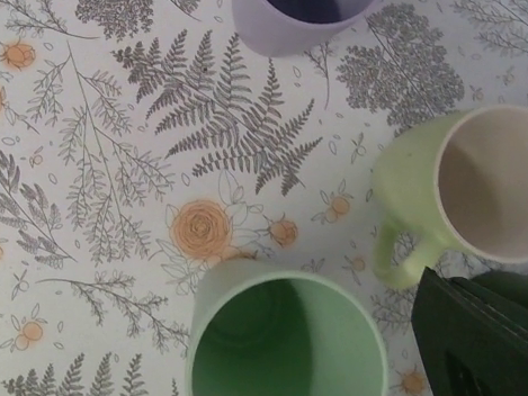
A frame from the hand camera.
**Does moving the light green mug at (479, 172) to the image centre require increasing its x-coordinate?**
No

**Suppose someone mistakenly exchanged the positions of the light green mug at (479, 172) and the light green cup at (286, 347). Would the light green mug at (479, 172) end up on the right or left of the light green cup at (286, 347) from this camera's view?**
Left

